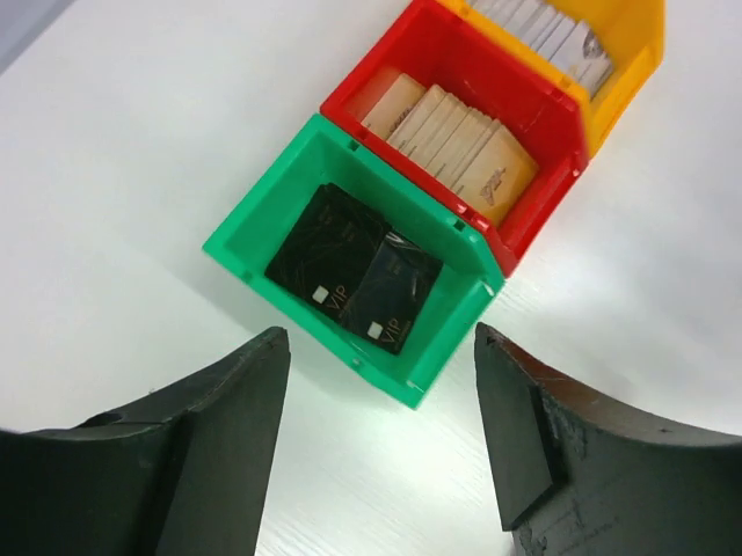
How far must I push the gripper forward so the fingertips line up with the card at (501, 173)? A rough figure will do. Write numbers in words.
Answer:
Two hundred twenty-four millimetres.
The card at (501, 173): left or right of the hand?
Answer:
Right.
